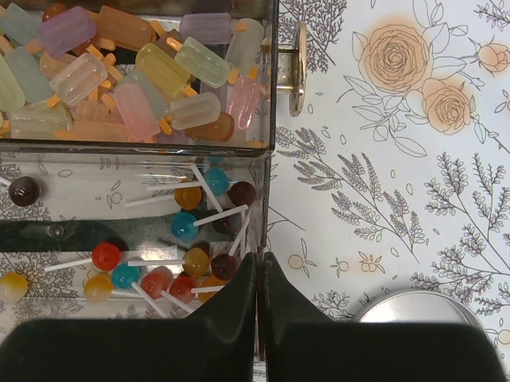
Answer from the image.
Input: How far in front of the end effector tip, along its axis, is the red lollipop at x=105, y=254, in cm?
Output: 1.8 centimeters
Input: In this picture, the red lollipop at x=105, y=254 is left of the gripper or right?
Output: left
